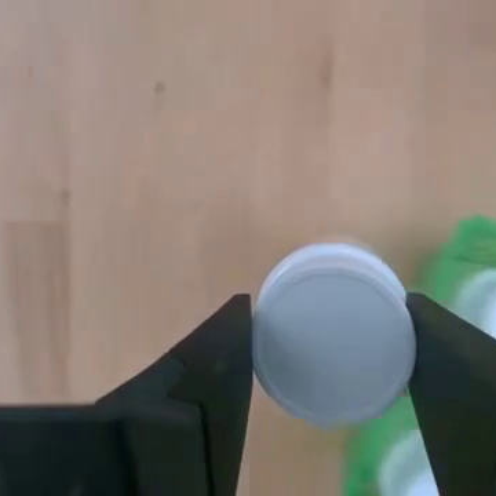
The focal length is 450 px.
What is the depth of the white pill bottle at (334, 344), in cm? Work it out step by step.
True size ≈ 4.1 cm
Endpoints: (334, 243), (334, 425)
Size in the image = 425 - 243 = 182 px
Distance = focal length × true size / size in the image = 450 × 4.1 / 182 = 10.1 cm
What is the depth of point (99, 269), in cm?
23.7
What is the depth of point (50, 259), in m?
0.237
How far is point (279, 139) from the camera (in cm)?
23.4
